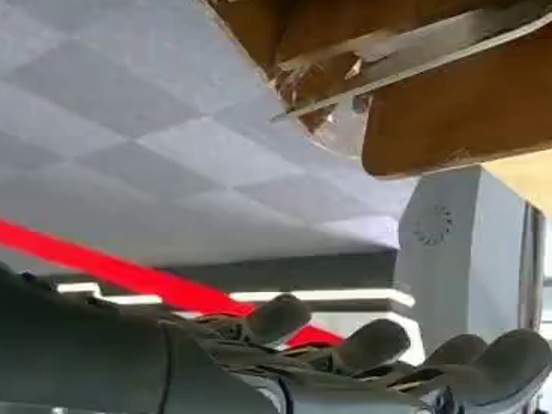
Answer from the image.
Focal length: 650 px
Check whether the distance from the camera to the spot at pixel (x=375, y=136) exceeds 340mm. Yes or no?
no
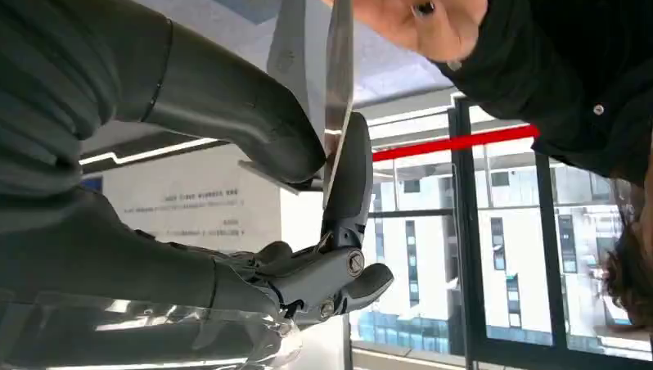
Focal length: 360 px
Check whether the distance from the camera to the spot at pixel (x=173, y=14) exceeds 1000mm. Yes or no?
yes
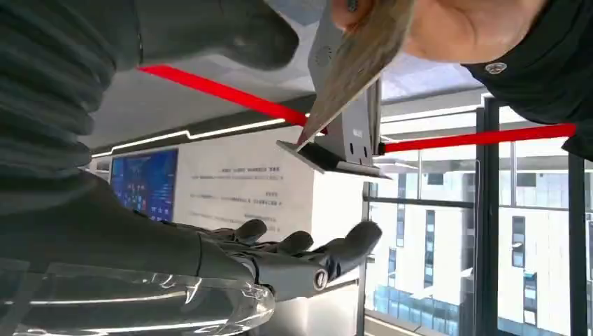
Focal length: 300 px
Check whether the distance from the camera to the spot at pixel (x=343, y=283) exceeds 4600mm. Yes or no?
no
